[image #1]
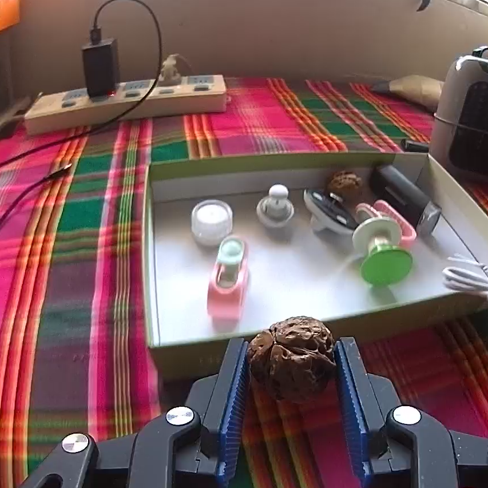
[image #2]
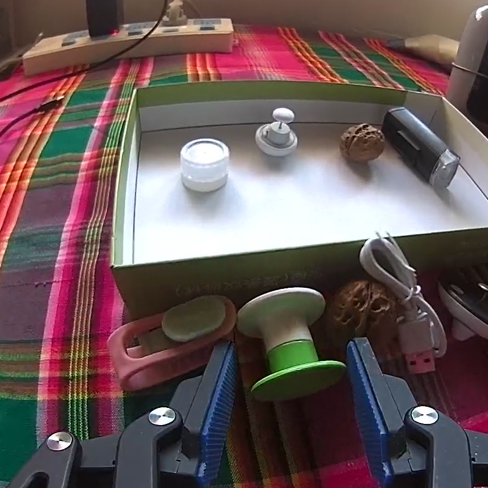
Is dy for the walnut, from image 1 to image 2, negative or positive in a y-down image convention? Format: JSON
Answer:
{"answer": "negative"}
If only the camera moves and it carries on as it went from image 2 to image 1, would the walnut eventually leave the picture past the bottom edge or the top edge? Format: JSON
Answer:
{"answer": "the bottom edge"}
